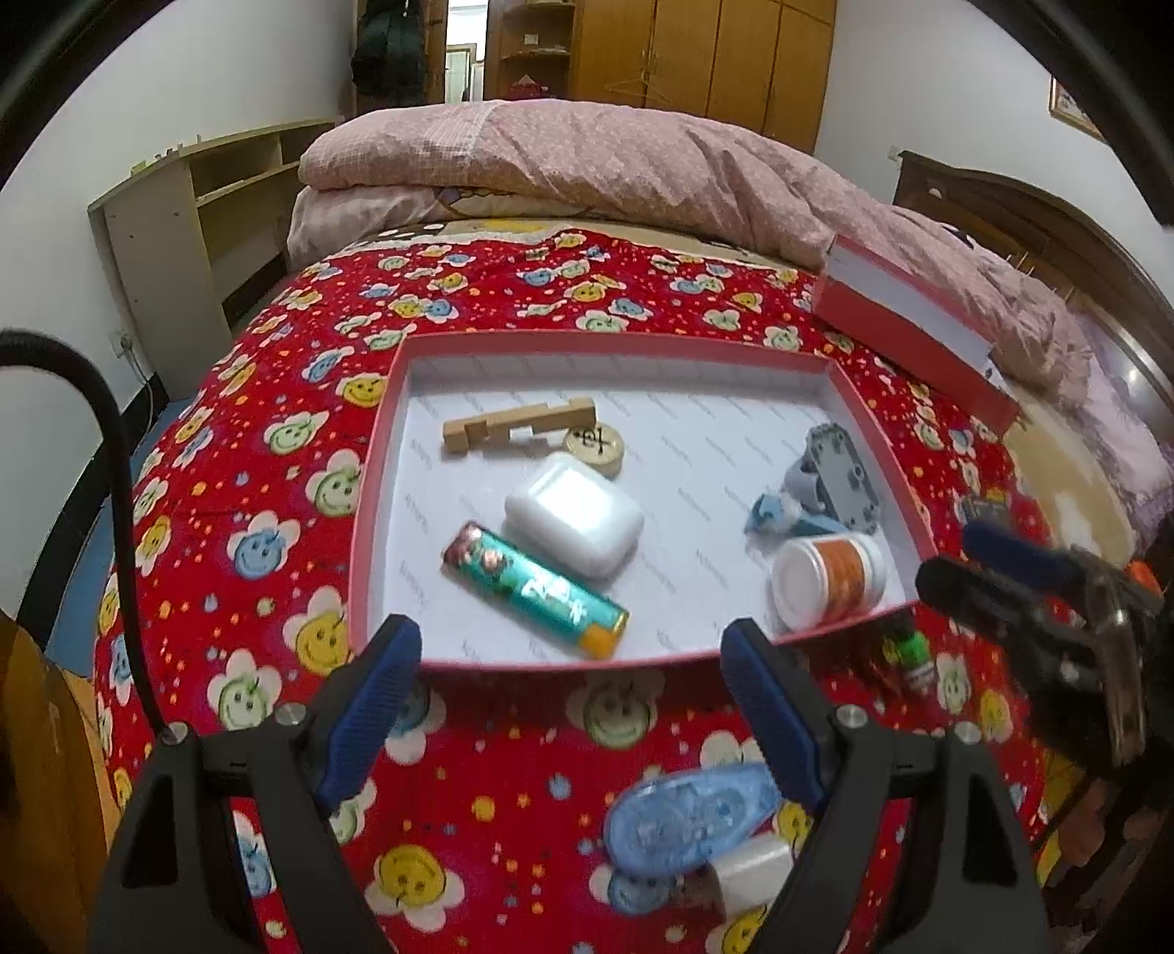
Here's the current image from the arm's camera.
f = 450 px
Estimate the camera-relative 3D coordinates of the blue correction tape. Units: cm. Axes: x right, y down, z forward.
(4.6, 11.8, 13.4)
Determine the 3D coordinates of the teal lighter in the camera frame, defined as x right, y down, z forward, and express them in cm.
(-1.2, 3.4, 17.6)
